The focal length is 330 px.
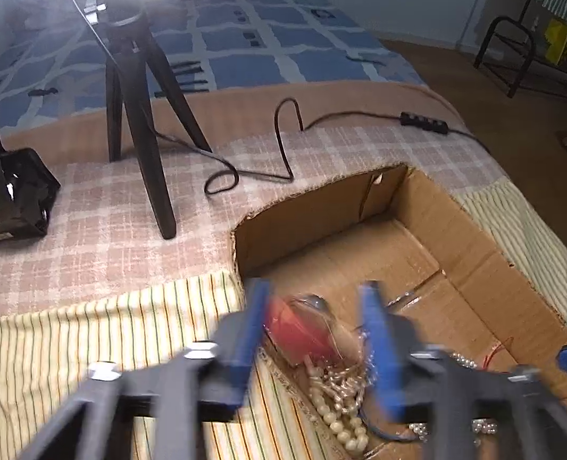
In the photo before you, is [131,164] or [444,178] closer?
[131,164]

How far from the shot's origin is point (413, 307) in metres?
0.239

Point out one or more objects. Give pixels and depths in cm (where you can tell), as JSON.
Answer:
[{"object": "red-strapped watch", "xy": [301, 328]}, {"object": "cardboard box", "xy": [488, 243], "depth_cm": 21.3}]

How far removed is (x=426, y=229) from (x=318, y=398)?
0.166m

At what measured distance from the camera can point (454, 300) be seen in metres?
0.245

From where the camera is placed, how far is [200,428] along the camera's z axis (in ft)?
0.191

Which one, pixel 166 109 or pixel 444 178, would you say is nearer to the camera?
pixel 444 178

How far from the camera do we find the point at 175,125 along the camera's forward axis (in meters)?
0.356

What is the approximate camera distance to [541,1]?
0.954m

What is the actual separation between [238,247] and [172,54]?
1.551ft

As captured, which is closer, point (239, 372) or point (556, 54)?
point (239, 372)

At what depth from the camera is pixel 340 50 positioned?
1.865 feet

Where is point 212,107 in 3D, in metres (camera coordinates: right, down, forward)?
(-0.091, -0.150, 0.382)

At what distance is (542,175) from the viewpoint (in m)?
0.944

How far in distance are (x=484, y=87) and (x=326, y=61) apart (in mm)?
1280

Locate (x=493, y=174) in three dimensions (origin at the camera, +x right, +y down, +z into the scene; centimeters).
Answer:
(26.8, -6.8, 35.4)

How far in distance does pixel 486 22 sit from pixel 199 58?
1.954 m

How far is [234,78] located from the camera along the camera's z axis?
458 millimetres
